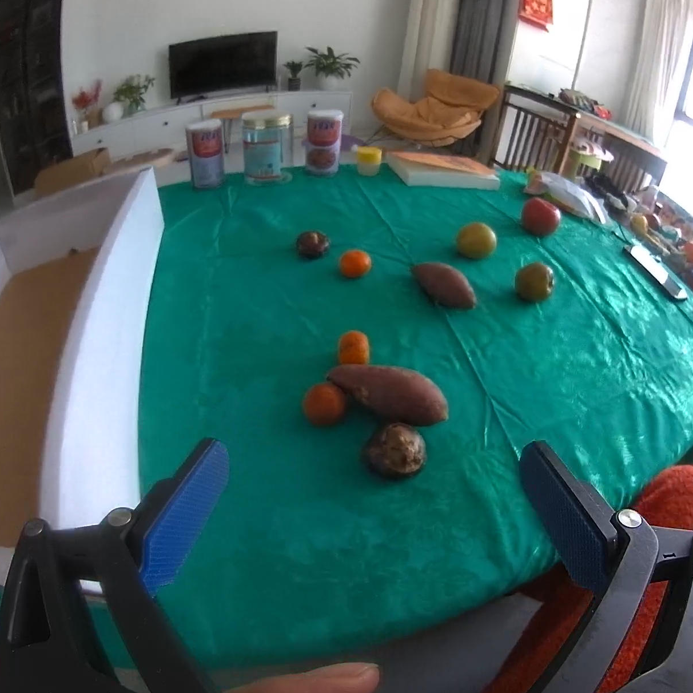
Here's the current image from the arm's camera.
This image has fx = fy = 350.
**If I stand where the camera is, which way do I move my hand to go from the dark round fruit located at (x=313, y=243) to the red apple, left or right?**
Right.

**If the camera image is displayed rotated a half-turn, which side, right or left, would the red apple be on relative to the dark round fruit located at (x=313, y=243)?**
Left.

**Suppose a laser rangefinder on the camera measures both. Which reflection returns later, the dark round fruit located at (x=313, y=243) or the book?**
The book.

